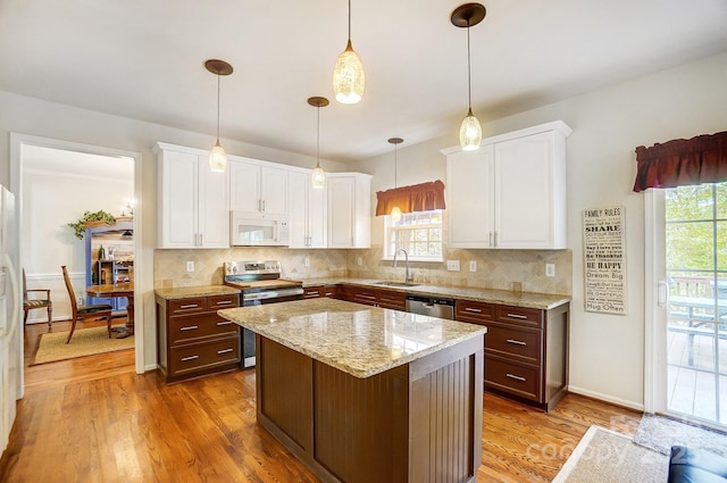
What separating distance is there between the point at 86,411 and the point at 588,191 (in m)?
4.52

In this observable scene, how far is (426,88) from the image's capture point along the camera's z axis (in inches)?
112

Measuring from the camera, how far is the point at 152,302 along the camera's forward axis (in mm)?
3613

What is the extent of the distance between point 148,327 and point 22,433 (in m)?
1.29

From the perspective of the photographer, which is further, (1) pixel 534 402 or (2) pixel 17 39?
(1) pixel 534 402

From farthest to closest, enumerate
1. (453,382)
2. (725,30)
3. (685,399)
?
(685,399) → (725,30) → (453,382)

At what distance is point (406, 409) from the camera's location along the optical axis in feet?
4.84

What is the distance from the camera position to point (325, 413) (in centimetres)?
188

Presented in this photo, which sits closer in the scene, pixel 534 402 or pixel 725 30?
pixel 725 30

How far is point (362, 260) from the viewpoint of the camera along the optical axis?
16.8 ft

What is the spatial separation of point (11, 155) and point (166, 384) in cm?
242

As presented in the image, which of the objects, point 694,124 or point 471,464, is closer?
point 471,464

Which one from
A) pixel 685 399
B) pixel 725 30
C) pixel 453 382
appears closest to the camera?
pixel 453 382

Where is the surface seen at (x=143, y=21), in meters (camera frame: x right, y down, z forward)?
(-1.28, -1.28, 1.99)

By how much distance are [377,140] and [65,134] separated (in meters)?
3.13

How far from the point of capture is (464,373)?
5.86 feet

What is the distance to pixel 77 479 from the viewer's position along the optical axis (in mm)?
1954

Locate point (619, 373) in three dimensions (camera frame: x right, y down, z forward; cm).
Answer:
(208, 107, 278)

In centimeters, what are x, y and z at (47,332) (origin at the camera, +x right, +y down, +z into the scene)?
(-486, 140, 527)

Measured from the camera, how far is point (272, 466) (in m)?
2.05

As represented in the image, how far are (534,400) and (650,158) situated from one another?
81.1 inches

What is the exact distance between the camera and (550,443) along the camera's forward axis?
2.27 meters

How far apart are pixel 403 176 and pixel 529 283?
2070 mm
